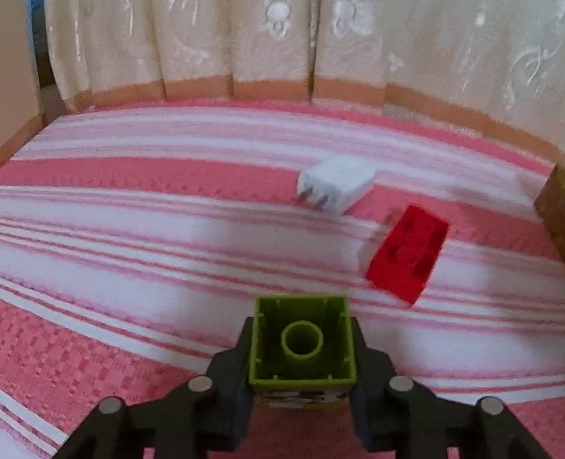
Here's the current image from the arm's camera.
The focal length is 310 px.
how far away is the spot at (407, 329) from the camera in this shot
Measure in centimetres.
14.1
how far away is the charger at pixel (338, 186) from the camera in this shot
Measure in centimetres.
19.1
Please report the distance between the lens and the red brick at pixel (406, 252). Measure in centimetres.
15.2
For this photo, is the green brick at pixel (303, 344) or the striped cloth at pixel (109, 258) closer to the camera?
green brick
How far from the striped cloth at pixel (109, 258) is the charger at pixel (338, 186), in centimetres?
15.2
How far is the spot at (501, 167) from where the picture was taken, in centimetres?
29.2
